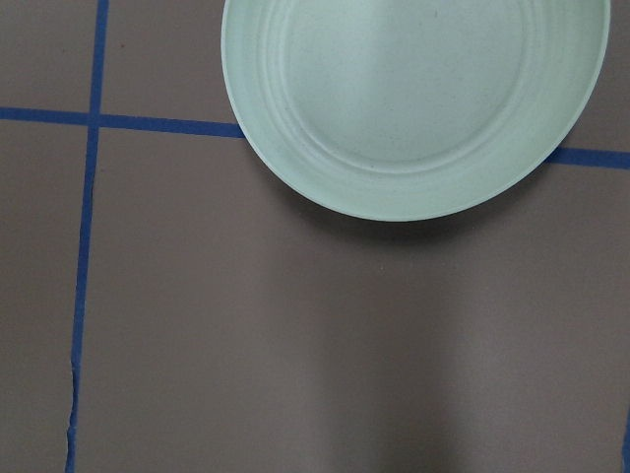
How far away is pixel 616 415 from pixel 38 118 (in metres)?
0.478

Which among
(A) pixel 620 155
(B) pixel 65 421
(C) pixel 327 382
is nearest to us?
(A) pixel 620 155

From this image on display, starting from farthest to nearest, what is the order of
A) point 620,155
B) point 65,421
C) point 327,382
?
1. point 65,421
2. point 327,382
3. point 620,155

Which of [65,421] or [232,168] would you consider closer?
[232,168]

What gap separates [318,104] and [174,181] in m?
0.126

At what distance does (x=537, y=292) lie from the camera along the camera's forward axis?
0.293 meters

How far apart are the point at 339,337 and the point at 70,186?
0.249m

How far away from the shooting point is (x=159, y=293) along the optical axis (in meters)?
0.357

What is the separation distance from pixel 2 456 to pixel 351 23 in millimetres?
468

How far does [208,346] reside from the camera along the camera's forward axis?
13.77 inches

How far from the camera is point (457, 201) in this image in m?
0.276

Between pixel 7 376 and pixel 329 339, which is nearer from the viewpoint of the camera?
pixel 329 339

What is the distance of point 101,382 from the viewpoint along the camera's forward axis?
0.375m

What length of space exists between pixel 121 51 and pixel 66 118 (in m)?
0.072

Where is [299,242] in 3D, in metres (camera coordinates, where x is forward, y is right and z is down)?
(0.328, -0.011, 0.006)

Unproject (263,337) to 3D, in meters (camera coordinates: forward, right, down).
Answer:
(0.339, -0.039, 0.077)

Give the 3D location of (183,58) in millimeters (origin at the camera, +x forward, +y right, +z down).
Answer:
(341, -99, -132)

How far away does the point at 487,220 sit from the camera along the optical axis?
11.71 inches

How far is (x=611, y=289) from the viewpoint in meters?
0.283

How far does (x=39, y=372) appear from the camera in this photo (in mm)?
388

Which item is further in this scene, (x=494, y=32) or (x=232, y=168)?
(x=232, y=168)

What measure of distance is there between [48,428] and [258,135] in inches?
12.39

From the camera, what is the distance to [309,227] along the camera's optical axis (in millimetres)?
326
